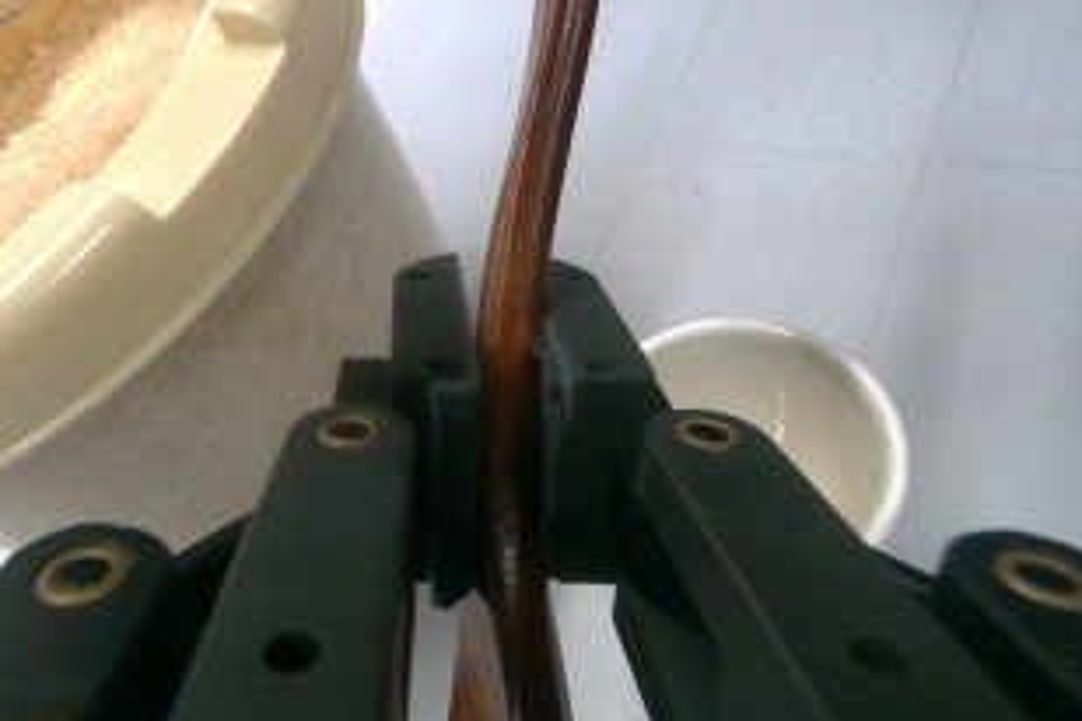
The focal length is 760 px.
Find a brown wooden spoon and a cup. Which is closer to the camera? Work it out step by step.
Brown wooden spoon: pixel (551, 78), depth ≈ 8.9 cm
Cup: pixel (786, 407), depth ≈ 16.6 cm
Compare the depths: 8.9 < 16.6
Answer: brown wooden spoon
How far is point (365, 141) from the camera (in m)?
0.188
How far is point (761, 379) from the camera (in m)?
0.165
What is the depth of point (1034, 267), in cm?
21.2
